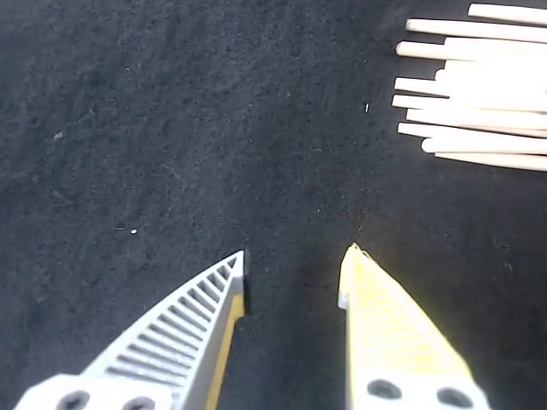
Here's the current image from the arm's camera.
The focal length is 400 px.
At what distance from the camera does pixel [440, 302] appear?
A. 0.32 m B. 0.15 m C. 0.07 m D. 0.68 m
B
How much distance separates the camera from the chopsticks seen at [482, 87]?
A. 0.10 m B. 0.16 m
B
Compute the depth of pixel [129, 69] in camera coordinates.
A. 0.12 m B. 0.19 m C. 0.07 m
B
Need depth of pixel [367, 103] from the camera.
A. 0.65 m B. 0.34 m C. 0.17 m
C
